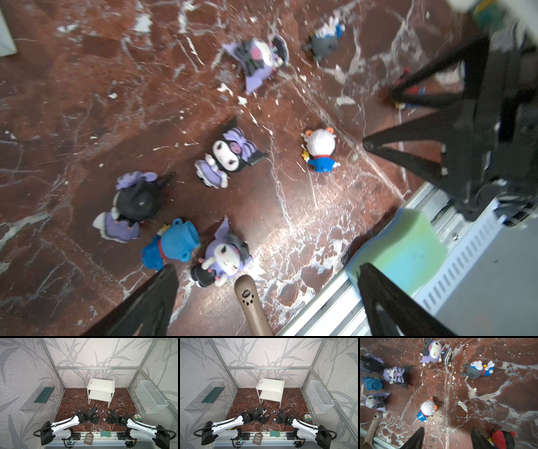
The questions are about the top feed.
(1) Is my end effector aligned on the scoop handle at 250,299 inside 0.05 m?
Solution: no
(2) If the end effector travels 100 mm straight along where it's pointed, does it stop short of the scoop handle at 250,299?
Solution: no
